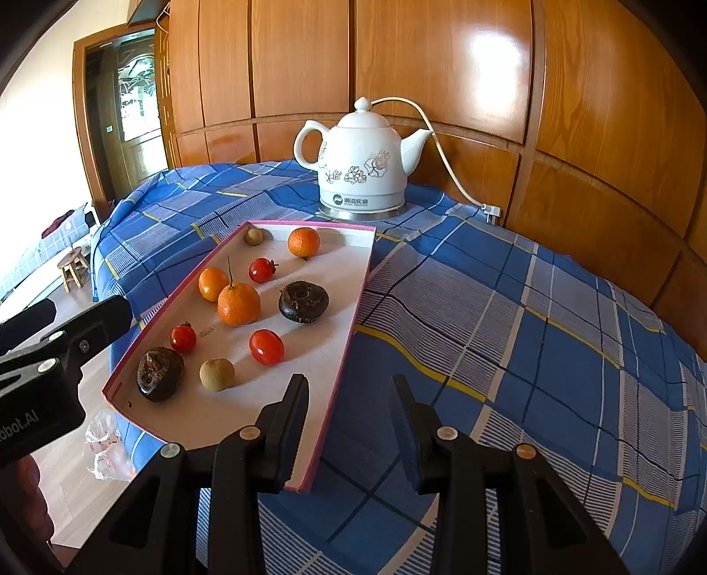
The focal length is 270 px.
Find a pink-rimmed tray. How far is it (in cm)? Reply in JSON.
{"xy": [195, 418], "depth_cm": 17.4}
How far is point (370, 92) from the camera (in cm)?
44.8
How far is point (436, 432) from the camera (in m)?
0.08
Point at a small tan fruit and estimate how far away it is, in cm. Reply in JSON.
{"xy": [217, 374], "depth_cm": 18.2}
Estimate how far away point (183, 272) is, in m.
0.31
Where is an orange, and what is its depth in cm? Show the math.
Position in the image: (239, 300)
Edges: (234, 283), (243, 324)
Span in pixels = sqrt((243 - 234)^2 + (324 - 283)^2) = 42 px
Physical span ≈ 3.8 cm
Distance = focal length * physical span / span in pixels = 270 * 3.8 / 42 = 24.4 cm
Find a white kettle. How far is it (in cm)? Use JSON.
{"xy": [364, 164], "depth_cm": 35.7}
